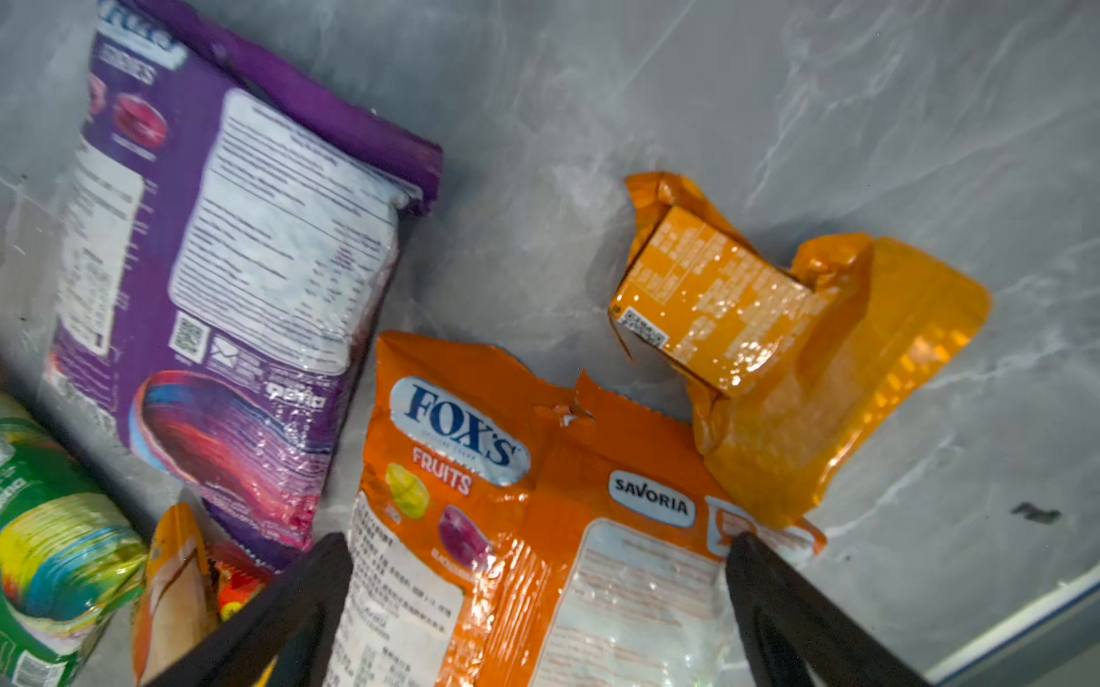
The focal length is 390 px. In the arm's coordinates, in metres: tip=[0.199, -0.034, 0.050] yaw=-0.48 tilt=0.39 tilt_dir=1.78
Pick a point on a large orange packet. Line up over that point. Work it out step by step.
Large orange packet: pixel (510, 464)
Spot straight below the gripper: (535, 545)
Offset right in the picture: about -0.009 m
Offset up in the picture: about 0.017 m
Picture right, in the arm's axes = (cos(yaw), sin(yaw)) = (cos(-0.48), sin(-0.48)) = (0.887, -0.462)
Picture up, in the arm's axes = (-sin(yaw), cos(yaw)) = (0.462, 0.887)
Move = offset right * picture right + offset up * picture up = -0.009 * (0.887, -0.462) + 0.017 * (0.462, 0.887) = (0.000, 0.019) m
Target = tip + move = (0.199, -0.034) + (0.000, 0.019) = (0.199, -0.015) m
Distance to move = sqrt(0.000^2 + 0.019^2) = 0.019 m
Lined up before the move (within 0.02 m)? 0.019 < 0.02, so yes
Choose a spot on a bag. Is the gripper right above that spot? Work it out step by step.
Bag: pixel (246, 187)
Spot straight below the gripper: (535, 545)
Offset right in the picture: about -0.086 m
Offset up in the picture: about 0.086 m
Picture right, in the arm's axes = (cos(yaw), sin(yaw)) = (cos(-0.48), sin(-0.48)) = (0.887, -0.462)
Picture up, in the arm's axes = (-sin(yaw), cos(yaw)) = (0.462, 0.887)
Move = offset right * picture right + offset up * picture up = -0.086 * (0.887, -0.462) + 0.086 * (0.462, 0.887) = (-0.037, 0.116) m
Target = tip + move = (0.199, -0.034) + (-0.037, 0.116) = (0.162, 0.082) m
Distance to move = sqrt((-0.037)^2 + 0.116^2) = 0.122 m
Lined up (within 0.02 m)? 0.122 >= 0.02, so no
